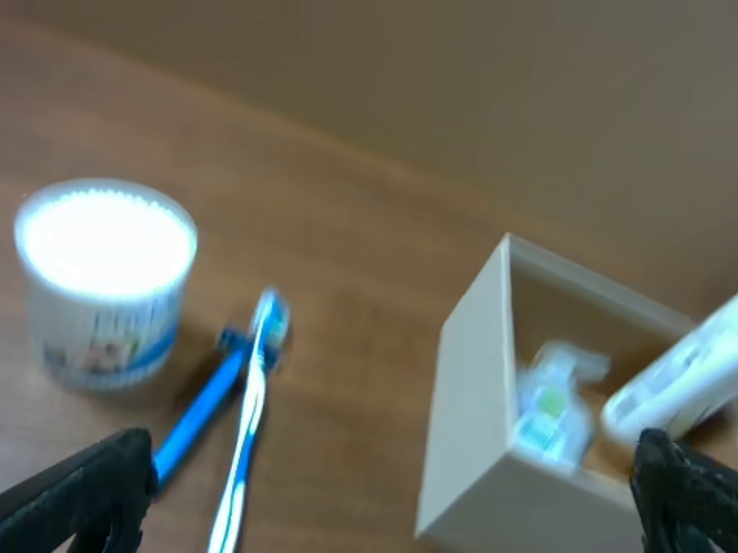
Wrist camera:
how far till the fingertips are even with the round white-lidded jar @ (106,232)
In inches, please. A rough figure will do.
7 inches

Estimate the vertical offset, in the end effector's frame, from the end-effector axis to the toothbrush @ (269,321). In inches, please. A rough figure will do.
Down: 4 inches

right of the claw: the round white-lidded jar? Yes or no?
No

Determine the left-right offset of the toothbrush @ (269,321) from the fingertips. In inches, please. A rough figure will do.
Left: 3 inches

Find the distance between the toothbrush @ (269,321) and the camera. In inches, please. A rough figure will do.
13 inches

